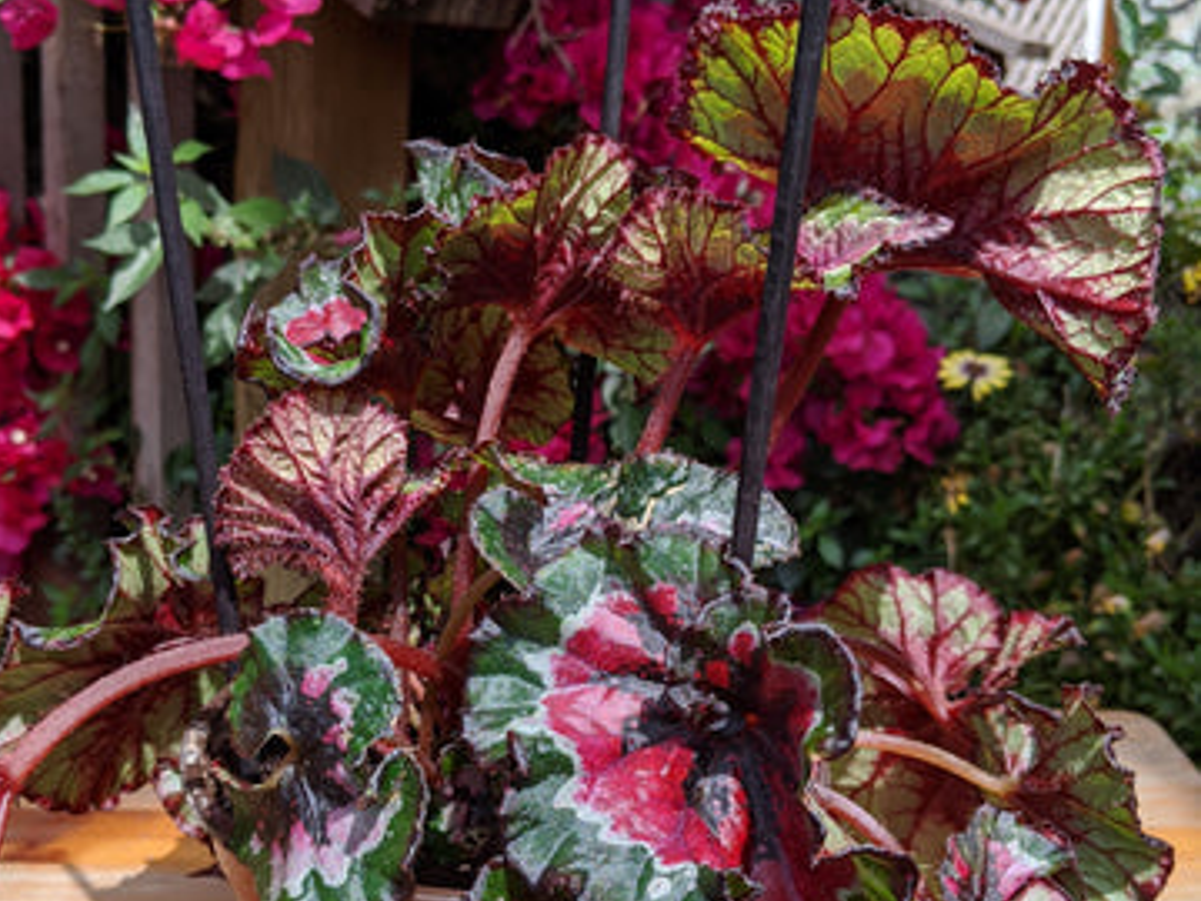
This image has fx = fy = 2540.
The extra depth of point (x=832, y=542) over point (x=485, y=348) is 100 centimetres.
The distance from the camera to point (x=1195, y=862) exceeds that to the variegated begonia leaf seen at (x=955, y=161) by 32 centimetres.
The black plant stake seen at (x=168, y=218) sits 77 centimetres from the camera.
The range from the camera to point (x=301, y=498) is 75 centimetres.
